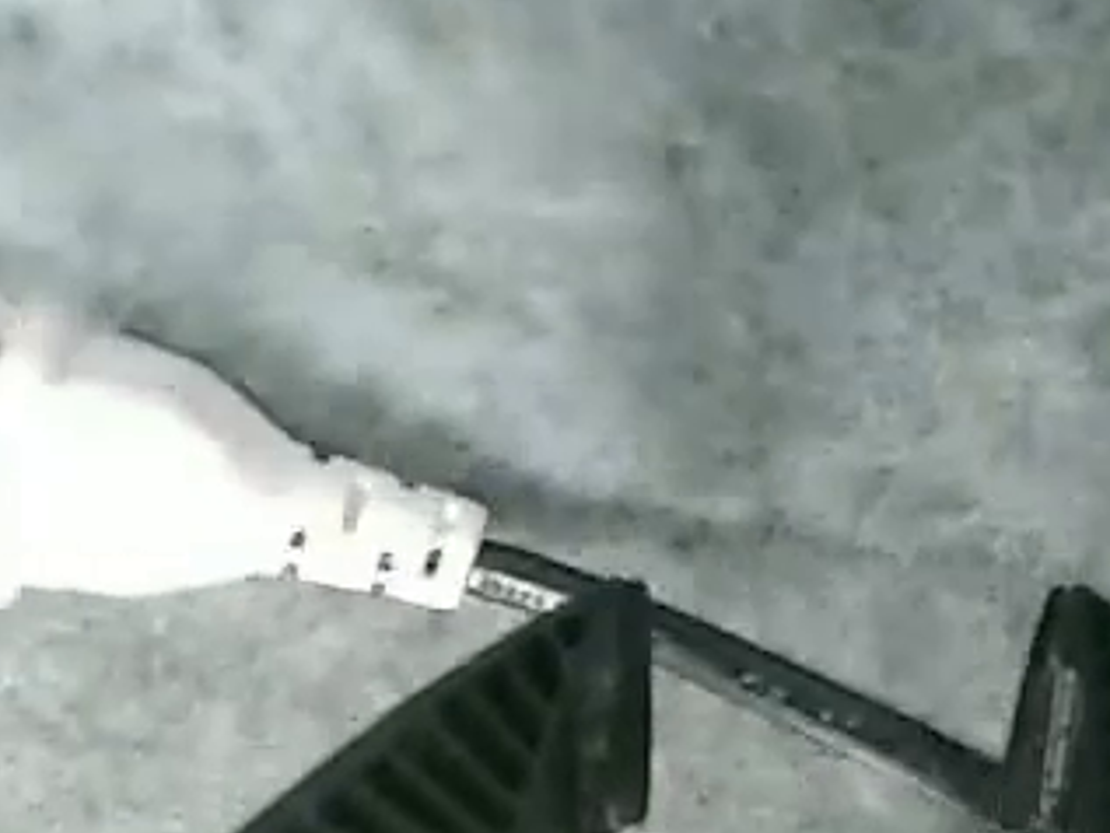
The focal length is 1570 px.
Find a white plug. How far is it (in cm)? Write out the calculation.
Position in the image: (124, 474)
Endpoints: (124, 337), (124, 596)
Size in pixels = 596 - 337 = 259 px
True size ≈ 2.2 cm
Depth = focal length × true size / size in pixels = 1570 × 2.2 / 259 = 13.3 cm
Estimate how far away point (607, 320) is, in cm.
12.2
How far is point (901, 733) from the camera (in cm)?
14.4
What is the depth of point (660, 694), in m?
0.142
